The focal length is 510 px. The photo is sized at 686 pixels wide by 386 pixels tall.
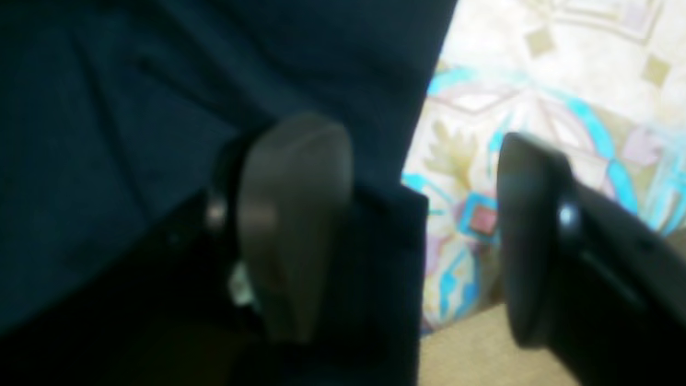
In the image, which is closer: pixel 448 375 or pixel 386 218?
pixel 386 218

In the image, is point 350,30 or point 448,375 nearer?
point 350,30

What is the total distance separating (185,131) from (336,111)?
46 millimetres

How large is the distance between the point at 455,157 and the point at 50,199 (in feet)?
0.425

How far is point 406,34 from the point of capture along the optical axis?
146mm

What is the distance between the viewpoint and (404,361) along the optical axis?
147 mm

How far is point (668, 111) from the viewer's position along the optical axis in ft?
0.439

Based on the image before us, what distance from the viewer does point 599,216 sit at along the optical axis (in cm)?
7.5

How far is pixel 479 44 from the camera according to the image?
0.143 m

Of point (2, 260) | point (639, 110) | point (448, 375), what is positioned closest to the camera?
point (639, 110)

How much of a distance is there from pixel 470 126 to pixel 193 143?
8.2 centimetres

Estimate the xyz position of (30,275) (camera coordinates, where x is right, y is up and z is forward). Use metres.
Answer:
(-0.100, -0.027, 0.176)

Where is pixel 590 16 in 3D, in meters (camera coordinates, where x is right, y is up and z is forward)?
(0.070, 0.050, 0.136)

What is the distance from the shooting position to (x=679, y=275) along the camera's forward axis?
6.2 cm

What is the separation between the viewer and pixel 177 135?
0.520ft

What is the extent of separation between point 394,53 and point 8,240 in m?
0.139

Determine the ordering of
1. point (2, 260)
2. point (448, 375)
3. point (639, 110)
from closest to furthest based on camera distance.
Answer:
point (639, 110), point (2, 260), point (448, 375)

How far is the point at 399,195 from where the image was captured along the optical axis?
0.149 m

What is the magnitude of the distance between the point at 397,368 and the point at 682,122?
4.26 inches

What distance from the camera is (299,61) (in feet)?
0.499

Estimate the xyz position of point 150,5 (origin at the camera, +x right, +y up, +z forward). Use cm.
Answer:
(-5.7, 5.6, 15.8)

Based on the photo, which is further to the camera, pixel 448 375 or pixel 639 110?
pixel 448 375

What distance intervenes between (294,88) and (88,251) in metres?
0.083
